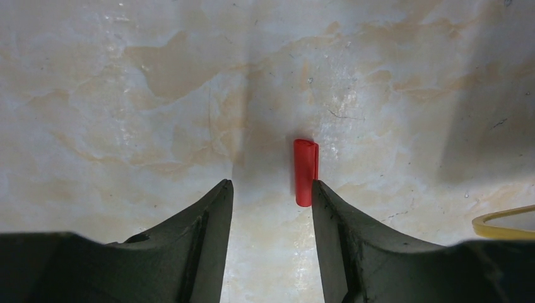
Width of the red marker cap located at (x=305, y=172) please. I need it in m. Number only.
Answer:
0.013
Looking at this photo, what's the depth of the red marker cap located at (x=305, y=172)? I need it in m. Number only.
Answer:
0.156
